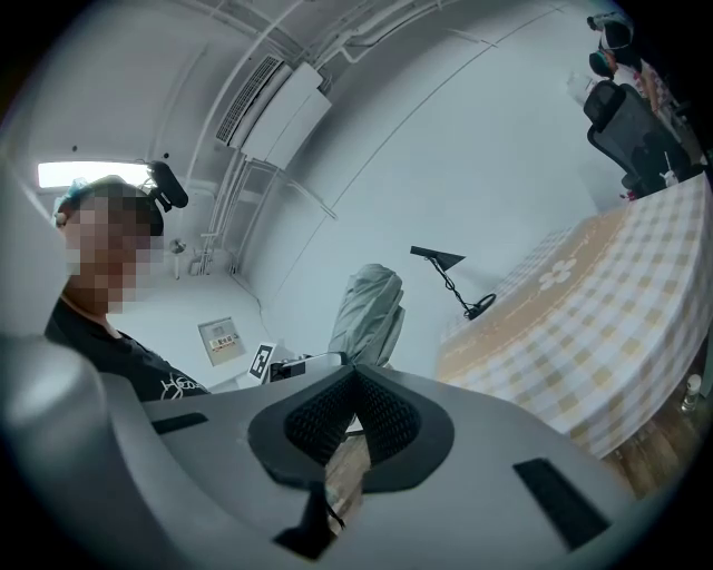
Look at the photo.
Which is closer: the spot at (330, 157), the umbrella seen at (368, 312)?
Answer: The umbrella seen at (368, 312) is nearer the lens.
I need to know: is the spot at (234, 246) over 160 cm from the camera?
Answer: yes
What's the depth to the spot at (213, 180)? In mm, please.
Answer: Roughly 1428 mm from the viewpoint.
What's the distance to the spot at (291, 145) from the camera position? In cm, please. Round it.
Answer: Approximately 140 cm.
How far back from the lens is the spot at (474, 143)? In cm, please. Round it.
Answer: Estimated at 88 cm.
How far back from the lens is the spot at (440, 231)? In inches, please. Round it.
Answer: It's roughly 44 in from the lens.
